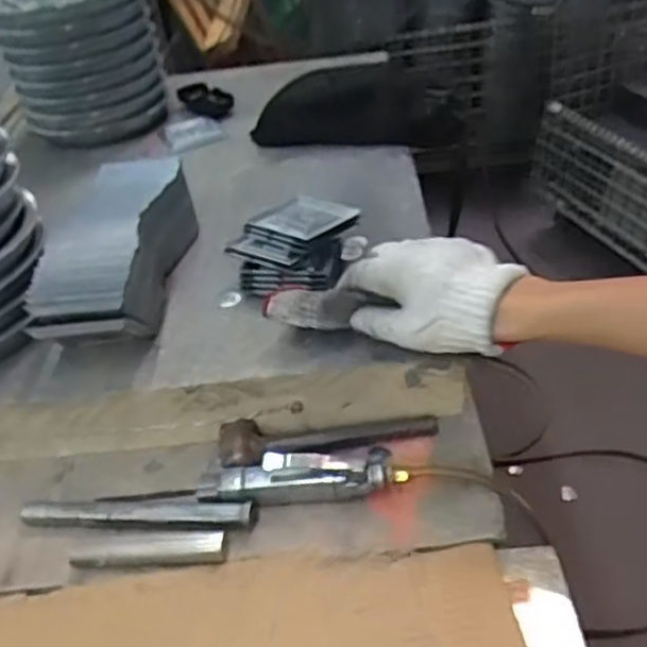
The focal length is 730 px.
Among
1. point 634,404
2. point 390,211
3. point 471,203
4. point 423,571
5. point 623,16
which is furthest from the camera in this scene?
point 471,203

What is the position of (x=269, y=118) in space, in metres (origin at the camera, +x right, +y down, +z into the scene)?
(-0.080, -0.304, 1.080)

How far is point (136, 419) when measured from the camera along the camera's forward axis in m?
0.655

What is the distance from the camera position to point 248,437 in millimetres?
634

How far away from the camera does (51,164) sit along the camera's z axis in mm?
1123

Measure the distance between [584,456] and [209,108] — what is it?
93.9 cm

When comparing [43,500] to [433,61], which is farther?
[433,61]

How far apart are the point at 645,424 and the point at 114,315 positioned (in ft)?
3.472

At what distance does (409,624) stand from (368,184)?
54.2cm

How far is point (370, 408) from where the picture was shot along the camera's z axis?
2.128 feet

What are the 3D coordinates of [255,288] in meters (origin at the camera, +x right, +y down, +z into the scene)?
(-0.067, -0.035, 0.721)

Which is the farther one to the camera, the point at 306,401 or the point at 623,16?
the point at 623,16

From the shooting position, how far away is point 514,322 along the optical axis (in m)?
0.510

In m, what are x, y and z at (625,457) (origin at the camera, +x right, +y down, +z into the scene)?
(0.568, 0.252, 1.369)

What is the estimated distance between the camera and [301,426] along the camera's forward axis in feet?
2.159

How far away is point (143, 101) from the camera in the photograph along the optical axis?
47.09 inches

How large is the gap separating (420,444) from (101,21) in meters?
0.830

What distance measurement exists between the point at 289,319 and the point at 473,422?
0.186 m

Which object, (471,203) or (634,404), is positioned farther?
(471,203)

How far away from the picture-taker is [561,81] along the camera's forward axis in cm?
181.9

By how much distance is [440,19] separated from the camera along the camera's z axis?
2.178 m

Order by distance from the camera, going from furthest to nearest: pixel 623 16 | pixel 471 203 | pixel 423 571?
pixel 471 203 → pixel 623 16 → pixel 423 571

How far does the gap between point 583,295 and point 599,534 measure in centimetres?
93.8
